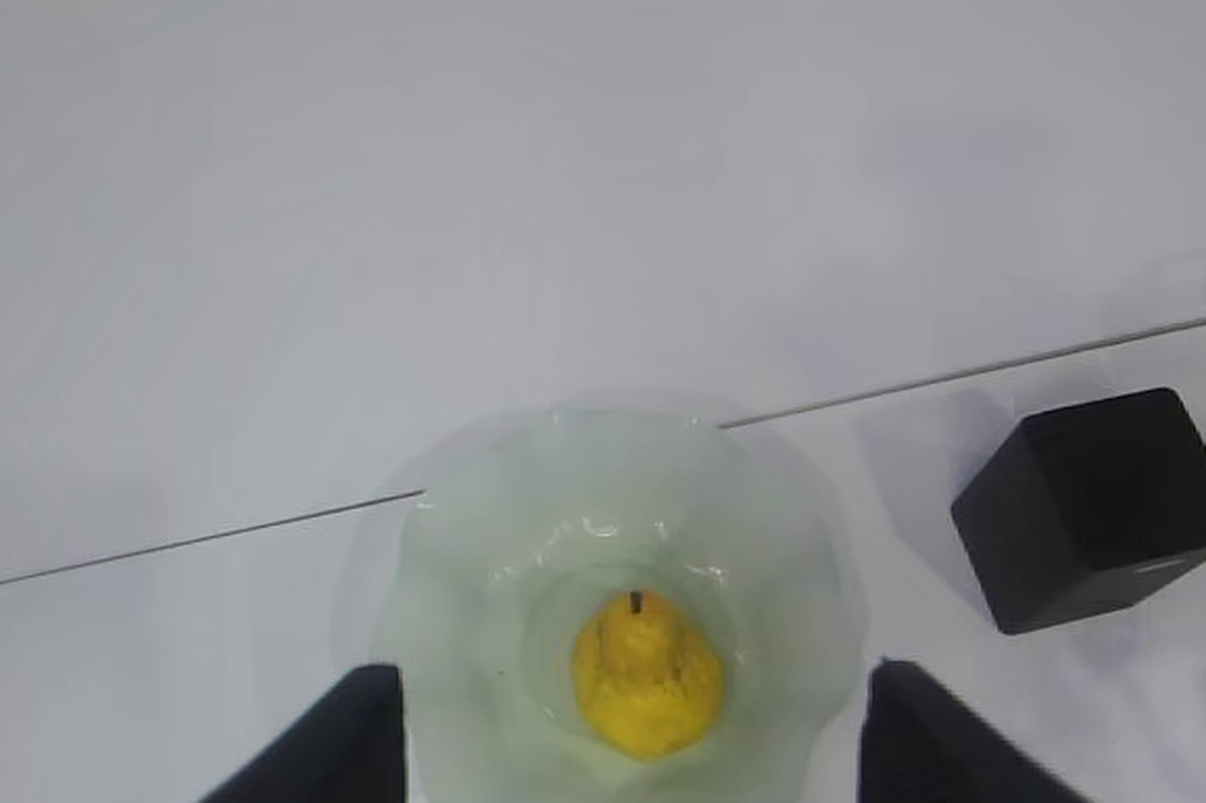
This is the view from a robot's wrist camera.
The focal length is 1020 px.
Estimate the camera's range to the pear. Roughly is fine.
Around 437 mm.

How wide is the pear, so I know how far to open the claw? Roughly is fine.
Looks like 72 mm.

